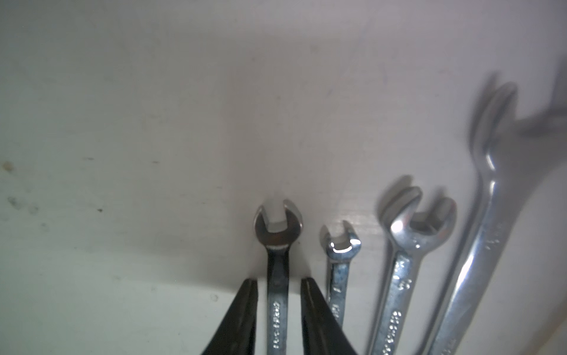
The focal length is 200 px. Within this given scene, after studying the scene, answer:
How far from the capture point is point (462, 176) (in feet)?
0.25

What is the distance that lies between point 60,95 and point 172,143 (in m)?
0.04

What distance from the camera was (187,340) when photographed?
109 millimetres

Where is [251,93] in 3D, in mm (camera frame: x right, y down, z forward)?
(-10, -26, 67)

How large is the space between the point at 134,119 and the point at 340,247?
93mm

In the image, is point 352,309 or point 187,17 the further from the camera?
point 352,309

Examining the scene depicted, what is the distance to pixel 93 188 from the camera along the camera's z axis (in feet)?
0.26

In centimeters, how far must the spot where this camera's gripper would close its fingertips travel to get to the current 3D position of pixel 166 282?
5.5

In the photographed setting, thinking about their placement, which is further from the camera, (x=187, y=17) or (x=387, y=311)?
(x=387, y=311)

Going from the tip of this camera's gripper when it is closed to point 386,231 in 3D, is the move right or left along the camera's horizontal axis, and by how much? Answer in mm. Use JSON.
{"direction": "right", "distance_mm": 44}

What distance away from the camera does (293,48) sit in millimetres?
63

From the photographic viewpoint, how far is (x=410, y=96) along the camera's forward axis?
66 millimetres

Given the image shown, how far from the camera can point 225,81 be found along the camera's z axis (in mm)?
66

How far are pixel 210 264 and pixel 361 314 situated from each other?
0.260 ft

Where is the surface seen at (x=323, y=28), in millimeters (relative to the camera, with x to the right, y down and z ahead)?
(13, -42, 61)

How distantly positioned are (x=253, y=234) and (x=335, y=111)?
0.06m

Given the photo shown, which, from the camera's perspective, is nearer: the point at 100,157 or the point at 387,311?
the point at 100,157

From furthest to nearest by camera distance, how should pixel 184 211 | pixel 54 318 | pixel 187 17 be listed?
pixel 54 318
pixel 184 211
pixel 187 17

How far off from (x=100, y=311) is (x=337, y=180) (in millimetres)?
134

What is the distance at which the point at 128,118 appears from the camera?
7.1 centimetres

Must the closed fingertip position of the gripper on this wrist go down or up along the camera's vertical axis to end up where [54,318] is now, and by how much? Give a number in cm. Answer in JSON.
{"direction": "down", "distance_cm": 2.0}

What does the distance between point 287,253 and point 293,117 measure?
0.05 meters

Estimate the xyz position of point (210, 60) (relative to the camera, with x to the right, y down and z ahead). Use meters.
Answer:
(-0.023, -0.035, 0.065)

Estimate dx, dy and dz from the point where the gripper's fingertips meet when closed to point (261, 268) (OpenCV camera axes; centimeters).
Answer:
(-0.9, -1.0, -0.3)

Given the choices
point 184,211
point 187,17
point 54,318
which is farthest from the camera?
point 54,318

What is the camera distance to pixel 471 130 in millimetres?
70

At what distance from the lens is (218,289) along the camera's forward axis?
0.10 meters
